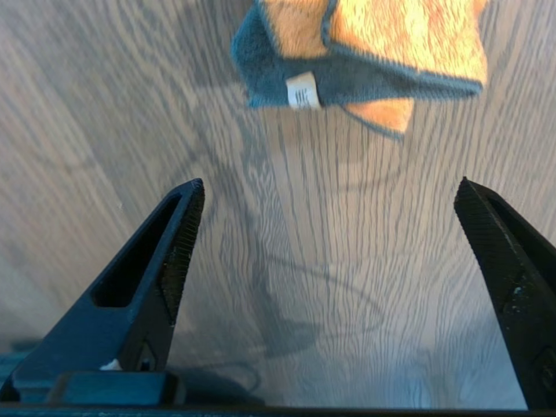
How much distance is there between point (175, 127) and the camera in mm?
259

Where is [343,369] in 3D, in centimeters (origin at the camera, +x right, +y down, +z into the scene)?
(9.3, 22.8, 52.1)

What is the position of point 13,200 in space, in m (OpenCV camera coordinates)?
(-0.205, -0.006, 0.300)

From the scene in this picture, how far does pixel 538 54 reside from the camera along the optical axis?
0.229 meters

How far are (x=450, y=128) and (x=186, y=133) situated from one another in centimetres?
18.9

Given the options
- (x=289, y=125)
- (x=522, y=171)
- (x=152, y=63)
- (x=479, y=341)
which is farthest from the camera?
(x=479, y=341)

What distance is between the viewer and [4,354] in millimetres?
434

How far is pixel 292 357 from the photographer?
489 millimetres

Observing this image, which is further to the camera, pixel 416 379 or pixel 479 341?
pixel 416 379

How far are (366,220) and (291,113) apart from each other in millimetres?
124

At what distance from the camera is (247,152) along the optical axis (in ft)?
0.897

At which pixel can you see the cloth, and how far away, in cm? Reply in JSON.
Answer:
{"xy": [383, 40], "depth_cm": 17.0}

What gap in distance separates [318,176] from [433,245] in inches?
5.73

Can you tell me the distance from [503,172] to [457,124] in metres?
0.070

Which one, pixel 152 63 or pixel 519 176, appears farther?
pixel 519 176

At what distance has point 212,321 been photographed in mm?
425

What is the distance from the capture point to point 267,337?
45.2 centimetres

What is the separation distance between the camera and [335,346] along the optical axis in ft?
1.555
